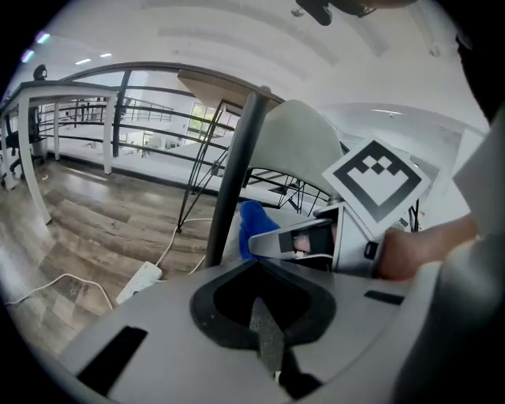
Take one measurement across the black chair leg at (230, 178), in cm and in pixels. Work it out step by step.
True span ≈ 1.6 cm
Edges: (223, 176), (242, 182)
Span in pixels = √((242 - 223)² + (182 - 176)²) = 20 px
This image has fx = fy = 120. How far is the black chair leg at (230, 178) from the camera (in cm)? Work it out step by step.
Depth = focal length · true span / span in pixels = 120 · 1.6 / 20 = 9.6 cm
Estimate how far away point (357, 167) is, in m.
0.073
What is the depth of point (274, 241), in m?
0.117
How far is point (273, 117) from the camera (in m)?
0.275
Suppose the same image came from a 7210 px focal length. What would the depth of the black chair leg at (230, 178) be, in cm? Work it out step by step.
Depth = focal length · true span / span in pixels = 7210 · 1.6 / 20 = 576.8 cm
